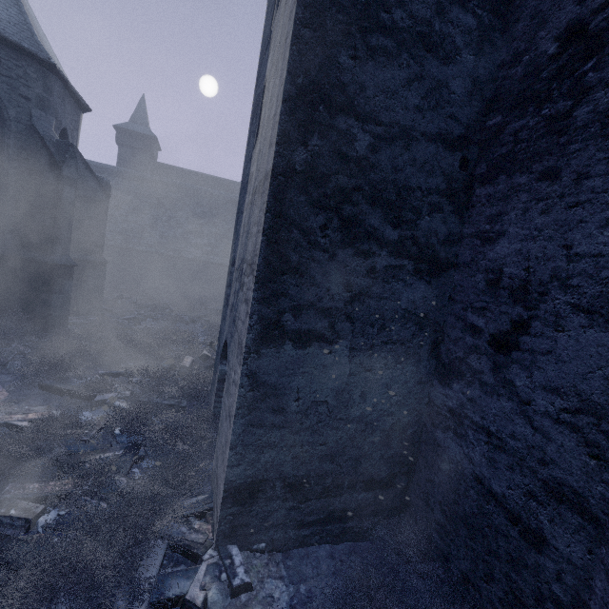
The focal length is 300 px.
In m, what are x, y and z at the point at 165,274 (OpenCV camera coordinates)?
(-9.72, -2.09, 21.23)

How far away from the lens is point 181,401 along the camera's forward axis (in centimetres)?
621

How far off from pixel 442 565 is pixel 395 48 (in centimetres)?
563

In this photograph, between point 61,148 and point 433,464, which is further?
point 61,148

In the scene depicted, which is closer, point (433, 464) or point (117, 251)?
point (433, 464)

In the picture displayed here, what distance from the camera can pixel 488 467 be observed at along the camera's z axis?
3047 millimetres

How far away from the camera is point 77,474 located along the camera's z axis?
145 inches

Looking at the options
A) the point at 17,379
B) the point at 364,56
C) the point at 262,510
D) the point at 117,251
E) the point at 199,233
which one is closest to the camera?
the point at 364,56

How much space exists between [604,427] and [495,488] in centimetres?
119

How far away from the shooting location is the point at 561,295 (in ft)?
8.61

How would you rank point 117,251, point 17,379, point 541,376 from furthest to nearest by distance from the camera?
point 117,251, point 17,379, point 541,376

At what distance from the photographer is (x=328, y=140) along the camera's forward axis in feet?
10.1

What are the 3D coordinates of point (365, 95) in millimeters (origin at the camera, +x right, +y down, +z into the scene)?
(631, -2149, 3133)

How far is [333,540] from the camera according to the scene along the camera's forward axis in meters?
3.72

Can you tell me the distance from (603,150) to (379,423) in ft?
11.0

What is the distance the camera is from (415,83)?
3289 mm

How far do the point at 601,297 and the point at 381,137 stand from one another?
8.02 feet

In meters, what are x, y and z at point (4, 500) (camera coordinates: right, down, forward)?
(-3.33, 2.18, 3.38)

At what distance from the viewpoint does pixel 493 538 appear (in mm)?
2908

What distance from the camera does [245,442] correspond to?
10.5 ft

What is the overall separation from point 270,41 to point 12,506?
6648mm

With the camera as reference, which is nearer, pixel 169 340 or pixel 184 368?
pixel 184 368

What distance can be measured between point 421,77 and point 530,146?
135 centimetres
